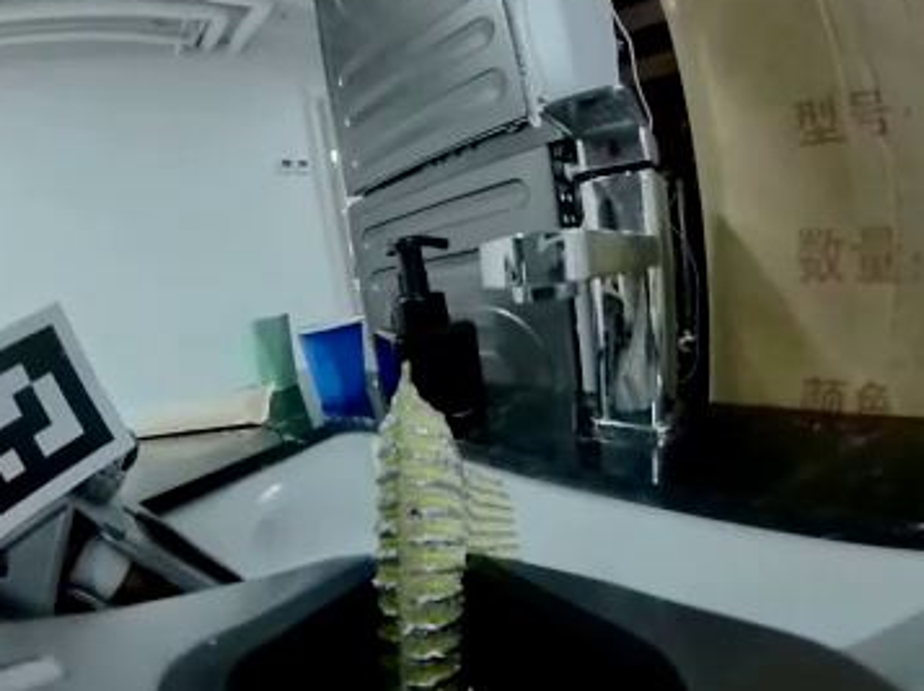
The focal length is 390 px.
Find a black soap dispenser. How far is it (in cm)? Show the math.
Location: (441, 350)
Edges: (396, 340), (476, 329)
Apparent size = √((476 - 396)² + (340 - 329)²) = 81 px
Actual size ≈ 6.1 cm
Distance from the camera = focal length × actual size / apparent size = 390 × 6.1 / 81 = 29.4 cm
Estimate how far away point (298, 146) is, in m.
2.192
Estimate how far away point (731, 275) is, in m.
0.209
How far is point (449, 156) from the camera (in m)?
0.613
